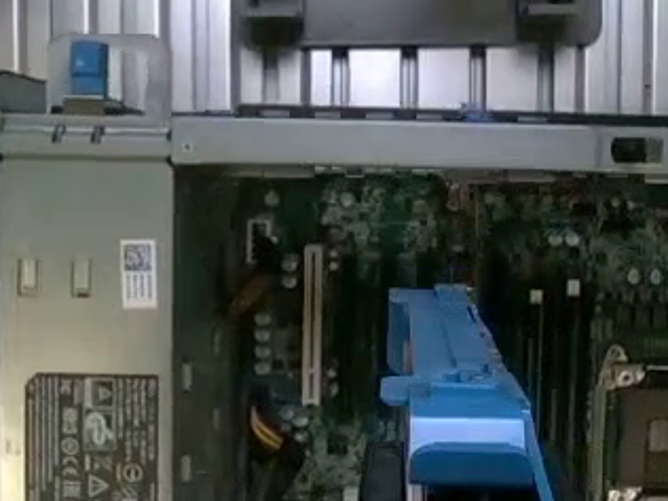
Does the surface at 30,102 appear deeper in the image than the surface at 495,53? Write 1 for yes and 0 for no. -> 0
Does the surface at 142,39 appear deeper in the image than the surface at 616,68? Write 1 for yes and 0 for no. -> 0
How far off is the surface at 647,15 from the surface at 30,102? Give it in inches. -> 13.1 in
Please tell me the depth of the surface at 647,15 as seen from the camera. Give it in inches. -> 18.1 in
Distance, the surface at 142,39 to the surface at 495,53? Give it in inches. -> 8.4 in
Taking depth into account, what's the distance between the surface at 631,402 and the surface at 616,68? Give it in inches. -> 7.5 in
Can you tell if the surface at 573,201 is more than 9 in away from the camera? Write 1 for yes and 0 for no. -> 1
